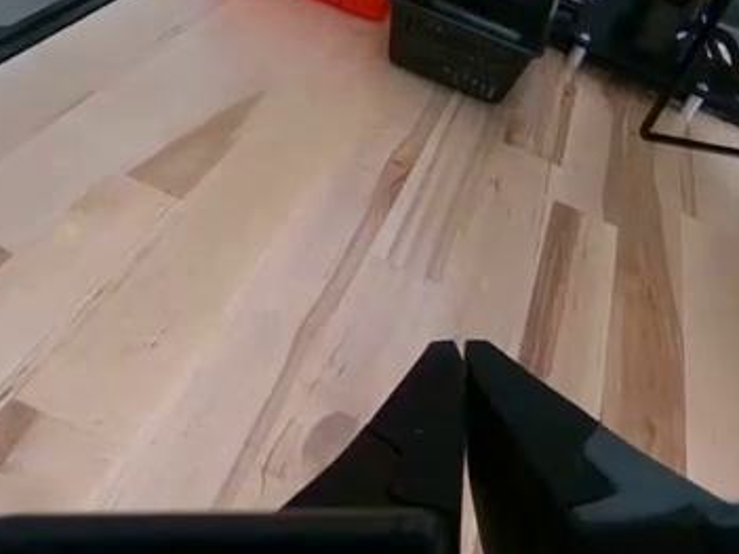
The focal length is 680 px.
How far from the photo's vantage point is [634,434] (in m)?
0.314

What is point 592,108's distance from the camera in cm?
52.4

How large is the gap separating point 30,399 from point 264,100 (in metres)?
0.233

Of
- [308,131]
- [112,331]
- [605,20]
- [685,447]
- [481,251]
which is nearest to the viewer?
[112,331]

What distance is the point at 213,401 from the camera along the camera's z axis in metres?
0.273

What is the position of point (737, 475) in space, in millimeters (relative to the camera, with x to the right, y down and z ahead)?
(172, 92, 313)

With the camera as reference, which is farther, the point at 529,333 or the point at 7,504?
the point at 529,333

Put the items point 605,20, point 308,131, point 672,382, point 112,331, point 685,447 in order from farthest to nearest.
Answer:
point 605,20 > point 308,131 > point 672,382 > point 685,447 > point 112,331

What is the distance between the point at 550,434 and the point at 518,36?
532 millimetres

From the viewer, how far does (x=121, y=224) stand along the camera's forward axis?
323 millimetres

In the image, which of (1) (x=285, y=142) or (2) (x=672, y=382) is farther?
(1) (x=285, y=142)

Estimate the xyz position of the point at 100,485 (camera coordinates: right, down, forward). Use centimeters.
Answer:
(-9.2, 7.1, 24.1)

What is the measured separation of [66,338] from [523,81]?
39.2 centimetres

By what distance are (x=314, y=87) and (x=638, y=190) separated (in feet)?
0.757

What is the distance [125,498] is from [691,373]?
0.276 metres

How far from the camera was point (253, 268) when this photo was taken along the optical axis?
32.6 centimetres

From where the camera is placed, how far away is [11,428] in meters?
0.247

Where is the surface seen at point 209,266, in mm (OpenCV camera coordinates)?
(-73, -5, 320)

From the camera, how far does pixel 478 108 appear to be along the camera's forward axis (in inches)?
18.90

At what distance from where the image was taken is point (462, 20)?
1.828ft

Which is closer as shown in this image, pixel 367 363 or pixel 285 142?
pixel 367 363

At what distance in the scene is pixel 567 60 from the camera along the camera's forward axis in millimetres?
570

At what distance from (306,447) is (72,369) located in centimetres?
9.4
